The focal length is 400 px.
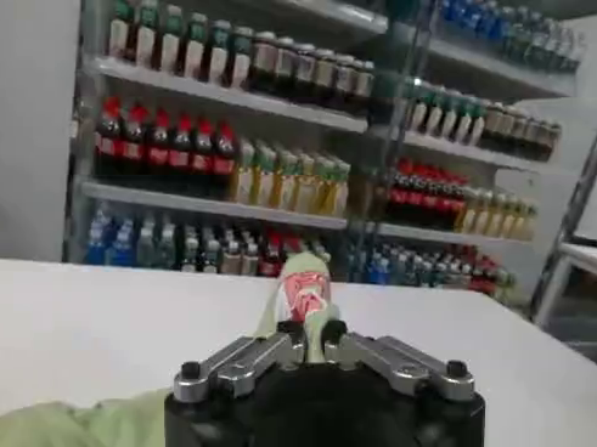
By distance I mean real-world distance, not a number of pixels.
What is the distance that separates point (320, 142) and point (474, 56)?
0.684m

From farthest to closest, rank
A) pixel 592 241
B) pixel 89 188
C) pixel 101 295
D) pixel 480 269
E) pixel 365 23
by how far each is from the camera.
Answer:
pixel 592 241 > pixel 480 269 > pixel 365 23 > pixel 89 188 > pixel 101 295

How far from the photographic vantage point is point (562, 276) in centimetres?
168.5

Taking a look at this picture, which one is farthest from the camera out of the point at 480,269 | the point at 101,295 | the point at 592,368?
the point at 480,269

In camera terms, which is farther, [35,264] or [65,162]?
[65,162]

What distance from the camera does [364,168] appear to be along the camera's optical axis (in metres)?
1.462

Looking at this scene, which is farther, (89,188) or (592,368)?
(89,188)

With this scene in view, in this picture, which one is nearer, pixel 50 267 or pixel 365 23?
pixel 50 267

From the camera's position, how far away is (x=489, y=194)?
1.775 m

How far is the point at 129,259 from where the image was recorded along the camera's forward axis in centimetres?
128.4

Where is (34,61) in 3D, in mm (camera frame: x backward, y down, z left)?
(-1517, -628, 1021)

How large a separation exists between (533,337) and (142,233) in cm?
109.0

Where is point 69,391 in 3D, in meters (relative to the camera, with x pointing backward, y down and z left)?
(-0.333, 0.144, 0.196)

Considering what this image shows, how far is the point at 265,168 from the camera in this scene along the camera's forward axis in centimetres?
137.8

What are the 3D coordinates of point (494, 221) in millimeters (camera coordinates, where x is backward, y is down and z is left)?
(-1802, -8, -868)

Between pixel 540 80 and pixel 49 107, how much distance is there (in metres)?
2.042

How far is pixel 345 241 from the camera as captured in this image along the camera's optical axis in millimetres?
1533

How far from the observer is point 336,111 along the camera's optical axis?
144.9 centimetres

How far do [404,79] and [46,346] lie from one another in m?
1.249

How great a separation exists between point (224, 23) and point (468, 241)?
4.225ft

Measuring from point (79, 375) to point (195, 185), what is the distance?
1017 millimetres

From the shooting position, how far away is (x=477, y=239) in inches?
69.05

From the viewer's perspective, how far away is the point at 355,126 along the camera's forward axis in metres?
1.450
